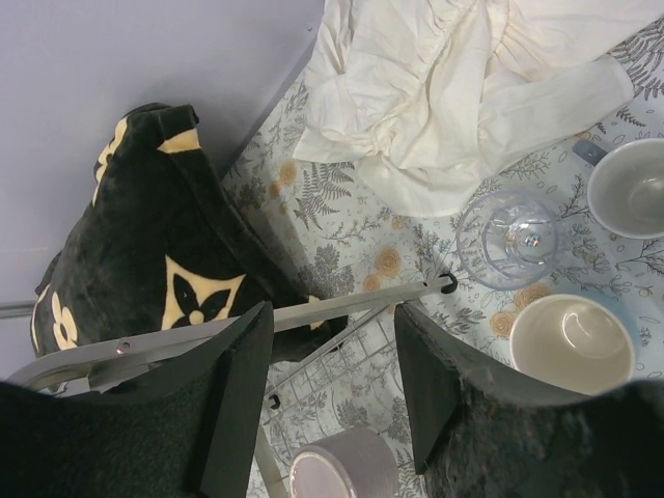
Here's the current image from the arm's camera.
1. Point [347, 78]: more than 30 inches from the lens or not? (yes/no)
No
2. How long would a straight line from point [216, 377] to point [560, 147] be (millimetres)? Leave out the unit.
409
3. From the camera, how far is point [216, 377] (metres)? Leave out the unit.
0.081
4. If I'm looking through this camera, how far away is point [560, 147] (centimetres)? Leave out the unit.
38.6
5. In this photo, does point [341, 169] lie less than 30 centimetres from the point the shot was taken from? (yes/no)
No
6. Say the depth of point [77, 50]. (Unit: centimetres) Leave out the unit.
49.6
